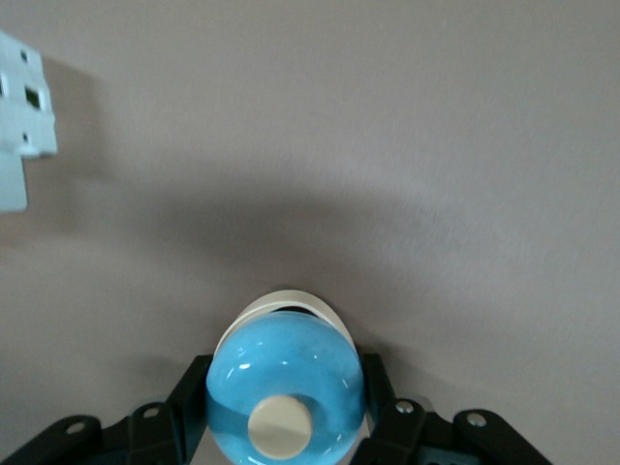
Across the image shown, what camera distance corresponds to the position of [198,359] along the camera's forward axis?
0.482 feet

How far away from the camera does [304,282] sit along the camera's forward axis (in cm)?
15.7

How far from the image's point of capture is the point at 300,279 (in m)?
0.157

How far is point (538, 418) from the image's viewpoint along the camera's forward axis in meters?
0.155

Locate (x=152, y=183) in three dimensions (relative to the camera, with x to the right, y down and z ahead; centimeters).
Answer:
(-6.7, -2.1, 15.8)

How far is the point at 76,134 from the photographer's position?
15.9 centimetres

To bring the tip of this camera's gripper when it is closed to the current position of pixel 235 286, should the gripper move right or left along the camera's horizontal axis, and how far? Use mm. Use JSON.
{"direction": "left", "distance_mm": 21}

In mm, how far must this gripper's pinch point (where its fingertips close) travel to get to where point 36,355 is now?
111

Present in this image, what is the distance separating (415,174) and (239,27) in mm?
94

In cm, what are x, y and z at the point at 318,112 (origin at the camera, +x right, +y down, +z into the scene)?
(0.2, -5.0, 15.3)

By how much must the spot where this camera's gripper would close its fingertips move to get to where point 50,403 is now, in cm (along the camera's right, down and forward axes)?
(-10.5, 1.6, 0.1)

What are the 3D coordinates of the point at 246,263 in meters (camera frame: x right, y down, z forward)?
(-0.027, 0.012, 0.157)

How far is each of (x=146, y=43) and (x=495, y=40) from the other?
5.62 inches

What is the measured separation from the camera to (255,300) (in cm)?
15.6

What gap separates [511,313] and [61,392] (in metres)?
0.197

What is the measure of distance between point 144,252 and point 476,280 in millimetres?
139

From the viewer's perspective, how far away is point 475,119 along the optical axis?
15.0 cm

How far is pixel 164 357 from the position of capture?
160 millimetres

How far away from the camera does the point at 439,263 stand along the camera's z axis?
0.154 meters

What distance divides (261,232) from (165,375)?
7.5cm

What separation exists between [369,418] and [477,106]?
12.7 cm

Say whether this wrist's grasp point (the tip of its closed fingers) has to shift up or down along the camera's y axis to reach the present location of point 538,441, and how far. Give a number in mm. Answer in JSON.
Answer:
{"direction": "down", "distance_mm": 27}
